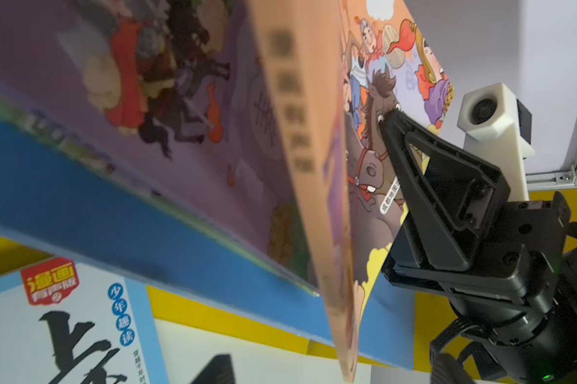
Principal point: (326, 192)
Work out the vector from the gripper's fingertips to the light blue book, giving x, y, z in inches along the camera axes x forward, y right, z up. (2.4, -5.9, -1.4)
pos of the red badge relative to cam, x forward, y right, z up, in inches (6.9, -5.8, -1.8)
